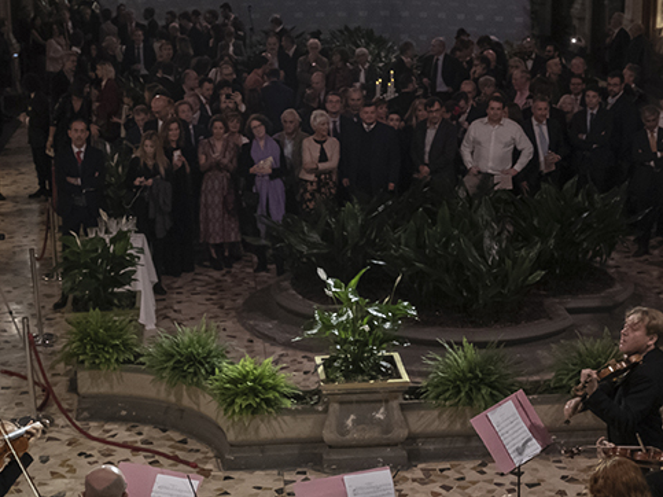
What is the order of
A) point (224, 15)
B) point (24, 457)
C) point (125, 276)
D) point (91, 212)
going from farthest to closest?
point (224, 15) > point (91, 212) > point (125, 276) > point (24, 457)

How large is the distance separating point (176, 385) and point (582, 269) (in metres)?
4.13

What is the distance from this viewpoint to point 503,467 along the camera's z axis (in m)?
6.62

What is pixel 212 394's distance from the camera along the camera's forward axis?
947 centimetres

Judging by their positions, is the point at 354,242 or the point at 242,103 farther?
the point at 242,103

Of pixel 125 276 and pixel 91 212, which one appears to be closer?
pixel 125 276

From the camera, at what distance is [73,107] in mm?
15458

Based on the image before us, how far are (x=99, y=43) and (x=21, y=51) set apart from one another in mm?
2452

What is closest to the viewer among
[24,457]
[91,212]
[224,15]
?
[24,457]

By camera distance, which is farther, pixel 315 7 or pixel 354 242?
pixel 315 7

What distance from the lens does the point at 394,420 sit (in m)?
9.26

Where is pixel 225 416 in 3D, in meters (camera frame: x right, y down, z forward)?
(-0.73, 1.16, 9.30)

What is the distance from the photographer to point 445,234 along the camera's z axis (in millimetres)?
11235

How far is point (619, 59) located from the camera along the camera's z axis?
20.8 m

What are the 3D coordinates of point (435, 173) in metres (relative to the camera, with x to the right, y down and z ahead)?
(0.99, -0.71, 12.99)

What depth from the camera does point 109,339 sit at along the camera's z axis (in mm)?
10191

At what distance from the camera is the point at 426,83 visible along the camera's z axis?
17.9m

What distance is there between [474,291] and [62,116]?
601cm

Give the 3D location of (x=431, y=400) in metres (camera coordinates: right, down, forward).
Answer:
(0.69, 1.05, 9.36)

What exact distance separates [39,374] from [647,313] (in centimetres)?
555

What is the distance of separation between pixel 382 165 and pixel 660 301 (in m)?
2.85

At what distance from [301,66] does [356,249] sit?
274 inches

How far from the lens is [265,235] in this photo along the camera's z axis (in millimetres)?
12679
